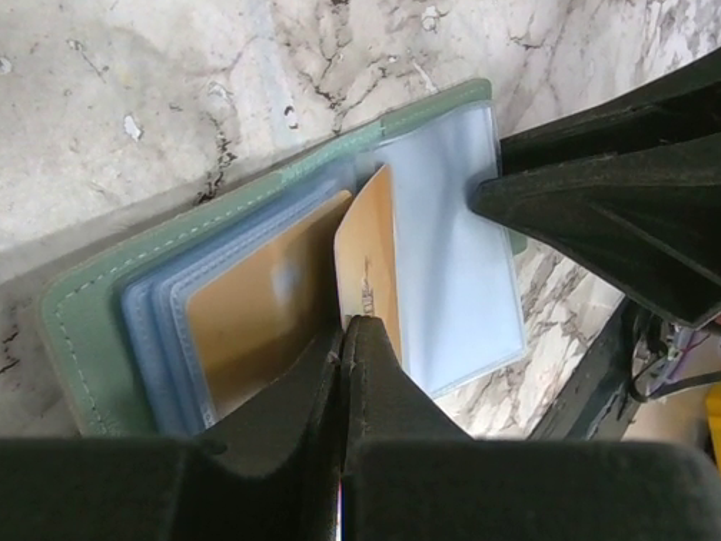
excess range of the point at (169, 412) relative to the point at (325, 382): 23 mm.
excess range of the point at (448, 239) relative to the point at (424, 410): 113 mm.
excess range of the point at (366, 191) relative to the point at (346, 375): 54 mm.
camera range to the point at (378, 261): 170 mm.
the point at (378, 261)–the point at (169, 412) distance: 70 mm.
